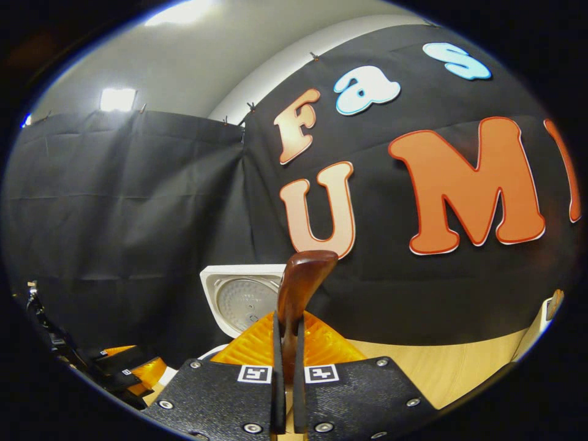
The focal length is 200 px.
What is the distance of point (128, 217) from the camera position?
25.67 inches

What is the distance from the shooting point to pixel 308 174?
576 mm

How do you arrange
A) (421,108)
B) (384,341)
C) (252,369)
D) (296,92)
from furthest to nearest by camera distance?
(296,92), (384,341), (421,108), (252,369)

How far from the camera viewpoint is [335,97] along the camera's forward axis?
47.7 centimetres

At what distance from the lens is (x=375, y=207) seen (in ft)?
1.427

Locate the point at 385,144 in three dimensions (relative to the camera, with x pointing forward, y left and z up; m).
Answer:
(0.396, -0.217, 0.203)

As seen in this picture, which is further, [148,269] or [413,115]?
[148,269]

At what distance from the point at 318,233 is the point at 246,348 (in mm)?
498

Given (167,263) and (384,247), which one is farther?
(167,263)

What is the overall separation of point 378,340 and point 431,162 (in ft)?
1.870

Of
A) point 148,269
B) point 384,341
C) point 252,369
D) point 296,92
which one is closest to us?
point 252,369

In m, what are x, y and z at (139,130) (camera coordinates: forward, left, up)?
(0.662, 0.778, 0.536)

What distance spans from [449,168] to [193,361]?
1.559ft

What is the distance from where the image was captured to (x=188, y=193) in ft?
2.821

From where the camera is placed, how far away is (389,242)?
0.417 m

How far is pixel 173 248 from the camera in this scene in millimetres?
807

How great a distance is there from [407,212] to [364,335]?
0.443 metres

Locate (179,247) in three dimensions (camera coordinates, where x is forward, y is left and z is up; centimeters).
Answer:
(82.6, 55.4, -14.7)

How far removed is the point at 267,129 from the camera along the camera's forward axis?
2.398 ft

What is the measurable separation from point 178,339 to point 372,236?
1.012 metres

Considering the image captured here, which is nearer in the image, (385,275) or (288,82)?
(385,275)

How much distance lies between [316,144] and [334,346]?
567 millimetres

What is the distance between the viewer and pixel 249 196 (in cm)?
81.8
